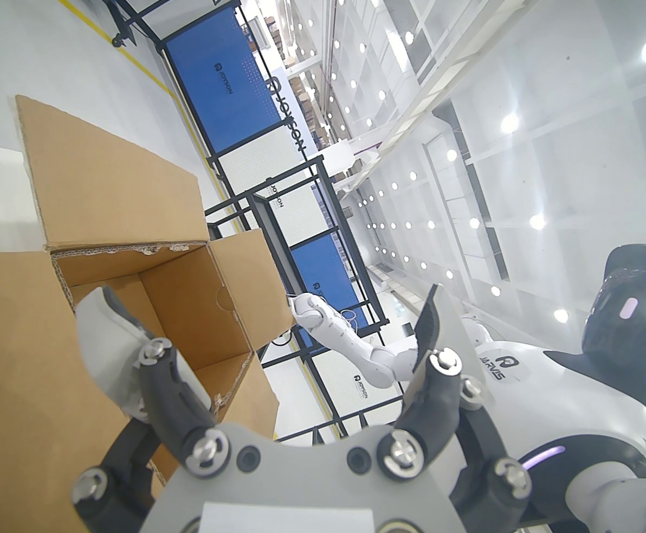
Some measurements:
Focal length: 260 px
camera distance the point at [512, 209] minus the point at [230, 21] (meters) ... 1.4
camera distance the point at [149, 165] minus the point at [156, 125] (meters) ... -1.8
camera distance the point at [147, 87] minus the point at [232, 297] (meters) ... 1.7
